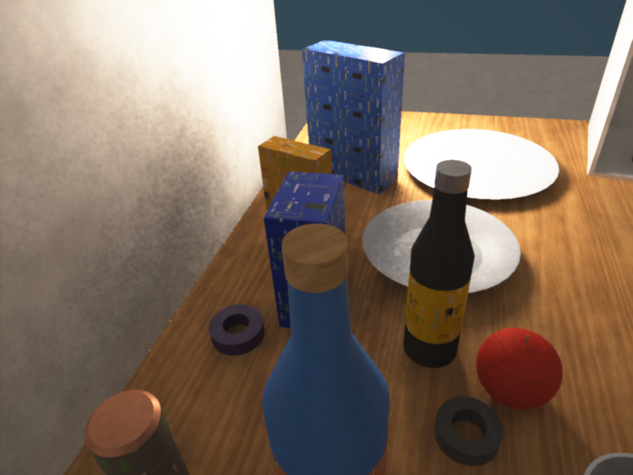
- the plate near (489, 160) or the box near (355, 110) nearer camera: the box
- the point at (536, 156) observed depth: 863mm
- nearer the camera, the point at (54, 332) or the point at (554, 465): the point at (554, 465)
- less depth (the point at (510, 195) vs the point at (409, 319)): the point at (409, 319)
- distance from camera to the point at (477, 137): 940mm
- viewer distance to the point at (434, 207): 423mm
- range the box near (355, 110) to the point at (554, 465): 544mm
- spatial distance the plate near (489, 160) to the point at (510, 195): 146mm
